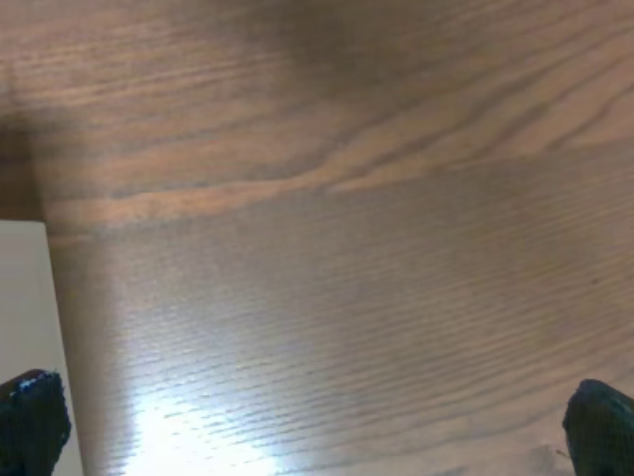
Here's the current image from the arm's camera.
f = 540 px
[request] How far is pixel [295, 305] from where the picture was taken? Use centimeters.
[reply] 31.9 centimeters.
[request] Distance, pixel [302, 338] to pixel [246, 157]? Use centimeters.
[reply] 11.2 centimeters
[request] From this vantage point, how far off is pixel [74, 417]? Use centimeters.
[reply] That's 30.5 centimeters.
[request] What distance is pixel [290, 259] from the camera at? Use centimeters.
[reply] Depth: 31.8 centimeters.
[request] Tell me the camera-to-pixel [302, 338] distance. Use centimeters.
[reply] Estimated at 31.9 centimeters.
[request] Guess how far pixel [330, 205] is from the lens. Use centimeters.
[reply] The depth is 32.1 centimeters.
